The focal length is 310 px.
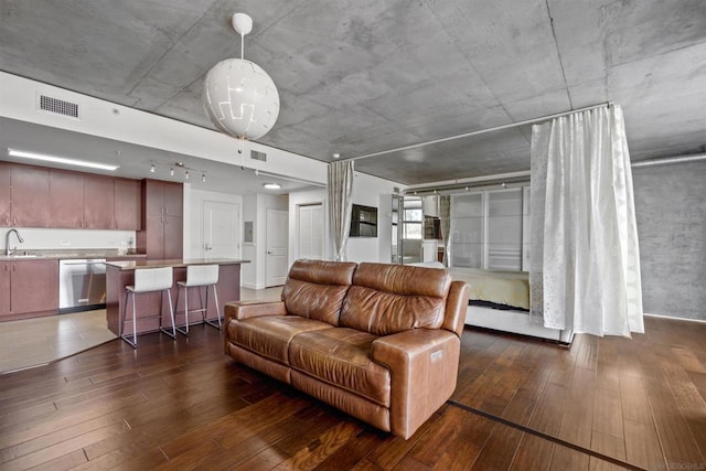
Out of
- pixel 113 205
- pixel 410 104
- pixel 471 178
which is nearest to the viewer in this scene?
pixel 410 104

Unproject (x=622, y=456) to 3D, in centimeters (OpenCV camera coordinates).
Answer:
(151, 124, 174)

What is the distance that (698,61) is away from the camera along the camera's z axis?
8.23ft

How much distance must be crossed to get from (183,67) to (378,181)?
16.0 ft

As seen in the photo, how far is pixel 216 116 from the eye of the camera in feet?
5.96

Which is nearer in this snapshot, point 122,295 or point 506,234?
point 122,295

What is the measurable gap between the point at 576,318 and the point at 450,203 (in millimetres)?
3501

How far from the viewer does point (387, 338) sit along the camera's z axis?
200 cm

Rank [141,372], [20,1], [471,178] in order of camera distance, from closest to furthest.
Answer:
[20,1] → [141,372] → [471,178]

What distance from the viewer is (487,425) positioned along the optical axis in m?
2.03

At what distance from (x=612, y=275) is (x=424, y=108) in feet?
8.51

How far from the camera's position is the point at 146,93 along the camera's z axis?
10.3ft

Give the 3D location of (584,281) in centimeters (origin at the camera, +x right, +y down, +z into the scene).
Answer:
(239, 48, 321)

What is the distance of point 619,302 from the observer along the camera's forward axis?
3057 millimetres

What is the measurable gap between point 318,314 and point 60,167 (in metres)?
5.06

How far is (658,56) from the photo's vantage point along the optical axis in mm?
2449

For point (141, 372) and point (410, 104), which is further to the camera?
point (410, 104)

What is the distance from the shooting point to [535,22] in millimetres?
2123

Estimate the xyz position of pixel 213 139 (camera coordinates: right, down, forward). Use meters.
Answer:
(-1.90, -1.31, 4.23)

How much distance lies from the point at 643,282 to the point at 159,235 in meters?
8.68

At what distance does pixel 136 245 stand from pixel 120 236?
0.30m

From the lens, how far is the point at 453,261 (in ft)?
20.6

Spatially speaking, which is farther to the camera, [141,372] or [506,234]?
[506,234]
